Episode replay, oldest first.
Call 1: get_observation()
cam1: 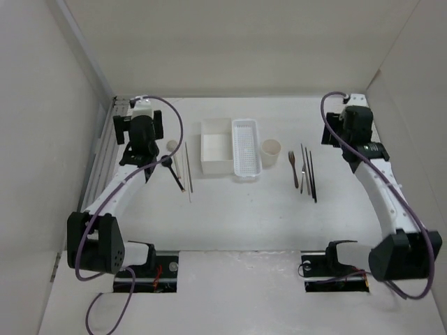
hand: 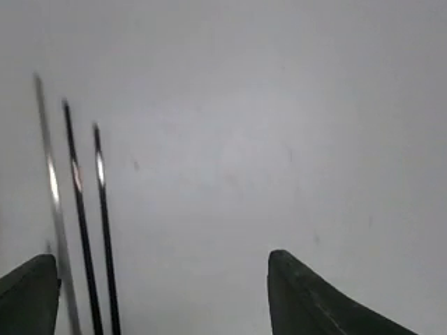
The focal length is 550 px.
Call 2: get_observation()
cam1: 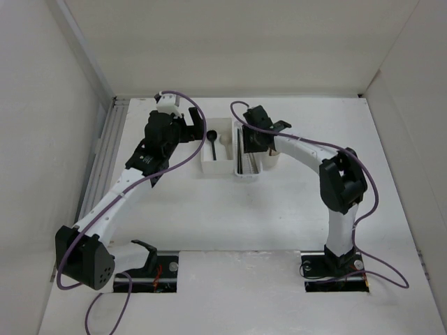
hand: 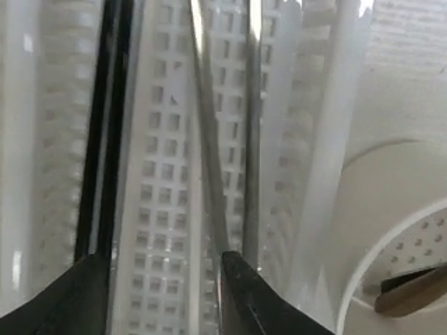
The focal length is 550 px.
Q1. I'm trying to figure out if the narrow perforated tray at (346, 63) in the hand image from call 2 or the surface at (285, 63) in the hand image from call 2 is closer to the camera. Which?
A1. The narrow perforated tray at (346, 63) in the hand image from call 2.

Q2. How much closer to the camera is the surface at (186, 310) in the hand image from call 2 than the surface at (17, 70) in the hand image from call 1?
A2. 12.5 centimeters.

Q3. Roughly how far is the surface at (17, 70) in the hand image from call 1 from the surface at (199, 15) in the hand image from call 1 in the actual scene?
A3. 12.5 centimeters.

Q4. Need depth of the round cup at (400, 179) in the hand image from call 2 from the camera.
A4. 16.4 centimeters.

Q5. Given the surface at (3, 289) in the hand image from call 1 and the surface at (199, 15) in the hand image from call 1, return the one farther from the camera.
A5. The surface at (199, 15) in the hand image from call 1.

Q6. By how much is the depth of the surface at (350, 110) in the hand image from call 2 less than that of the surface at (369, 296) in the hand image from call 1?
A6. 19.7 centimeters.

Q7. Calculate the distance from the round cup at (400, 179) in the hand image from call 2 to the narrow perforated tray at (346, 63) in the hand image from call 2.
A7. 3.7 centimeters.

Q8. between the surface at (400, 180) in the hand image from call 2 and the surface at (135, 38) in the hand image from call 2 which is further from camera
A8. The surface at (135, 38) in the hand image from call 2.

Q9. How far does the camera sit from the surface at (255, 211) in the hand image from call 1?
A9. 36.1 centimeters.

